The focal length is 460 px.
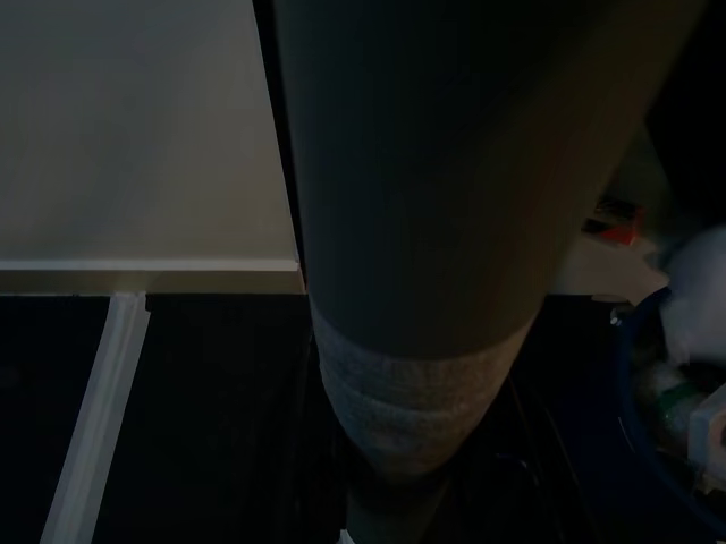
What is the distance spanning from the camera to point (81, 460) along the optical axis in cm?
67.5

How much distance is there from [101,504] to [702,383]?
0.781m

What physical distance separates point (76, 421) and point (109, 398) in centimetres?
5.4

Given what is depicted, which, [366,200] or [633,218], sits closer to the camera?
[366,200]

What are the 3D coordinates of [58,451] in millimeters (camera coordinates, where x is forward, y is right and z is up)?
(681, -453, -265)

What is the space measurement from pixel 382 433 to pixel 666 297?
0.555 meters

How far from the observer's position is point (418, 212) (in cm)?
4.6

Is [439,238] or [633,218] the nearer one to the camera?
[439,238]

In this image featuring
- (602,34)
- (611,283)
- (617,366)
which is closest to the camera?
(602,34)

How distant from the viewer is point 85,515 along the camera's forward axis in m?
0.641

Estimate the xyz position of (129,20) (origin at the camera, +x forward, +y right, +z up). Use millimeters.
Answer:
(388, -199, 214)

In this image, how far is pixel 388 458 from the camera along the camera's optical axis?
0.213ft

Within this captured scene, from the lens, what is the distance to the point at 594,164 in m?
0.045

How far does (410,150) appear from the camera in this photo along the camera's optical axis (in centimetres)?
4.3

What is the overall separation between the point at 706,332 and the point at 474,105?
0.552m

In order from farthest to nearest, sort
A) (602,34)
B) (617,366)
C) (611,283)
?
(611,283) → (617,366) → (602,34)

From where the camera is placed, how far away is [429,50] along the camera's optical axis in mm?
38

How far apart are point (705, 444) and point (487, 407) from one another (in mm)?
513

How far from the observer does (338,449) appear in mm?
64

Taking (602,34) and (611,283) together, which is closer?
(602,34)

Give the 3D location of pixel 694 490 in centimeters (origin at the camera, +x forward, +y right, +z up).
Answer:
(46.0, 33.1, -21.8)

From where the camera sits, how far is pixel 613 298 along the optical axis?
792 millimetres

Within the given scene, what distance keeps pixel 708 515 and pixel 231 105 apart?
0.581 m
